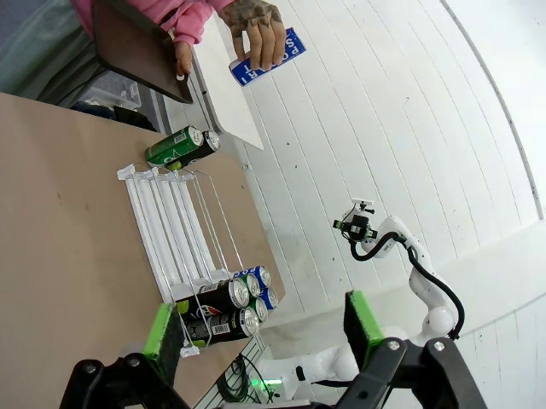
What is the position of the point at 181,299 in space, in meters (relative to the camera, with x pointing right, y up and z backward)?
(-0.172, -0.172, -0.550)

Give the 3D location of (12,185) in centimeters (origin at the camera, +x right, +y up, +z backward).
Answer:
(-35.4, 3.2, -31.3)

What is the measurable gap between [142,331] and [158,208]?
0.261 meters

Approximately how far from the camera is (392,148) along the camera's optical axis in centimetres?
196.0

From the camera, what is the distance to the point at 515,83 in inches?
64.32

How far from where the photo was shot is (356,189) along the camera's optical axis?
2.032 meters

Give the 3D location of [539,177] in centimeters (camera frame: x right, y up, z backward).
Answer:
(189.7, 22.0, -160.0)

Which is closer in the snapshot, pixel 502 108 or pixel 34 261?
pixel 34 261

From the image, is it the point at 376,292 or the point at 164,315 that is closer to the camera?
the point at 164,315

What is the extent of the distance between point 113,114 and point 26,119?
4.631 ft

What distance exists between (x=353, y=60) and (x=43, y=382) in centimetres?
230.0

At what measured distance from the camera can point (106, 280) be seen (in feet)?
1.423

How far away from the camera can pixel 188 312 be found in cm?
54.3

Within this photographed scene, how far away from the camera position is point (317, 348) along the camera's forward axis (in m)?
2.159

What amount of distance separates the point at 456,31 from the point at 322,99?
1201mm

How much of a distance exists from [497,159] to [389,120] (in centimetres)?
83.7

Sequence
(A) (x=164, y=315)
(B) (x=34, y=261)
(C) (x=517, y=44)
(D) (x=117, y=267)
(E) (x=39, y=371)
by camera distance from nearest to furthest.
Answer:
(A) (x=164, y=315)
(E) (x=39, y=371)
(B) (x=34, y=261)
(D) (x=117, y=267)
(C) (x=517, y=44)

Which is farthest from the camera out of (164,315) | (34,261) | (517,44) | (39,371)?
(517,44)

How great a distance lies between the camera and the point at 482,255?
1764mm

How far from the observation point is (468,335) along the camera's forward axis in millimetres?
1772

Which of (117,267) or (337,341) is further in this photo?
(337,341)

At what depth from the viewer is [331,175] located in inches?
81.56

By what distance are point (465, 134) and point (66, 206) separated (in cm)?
222.2
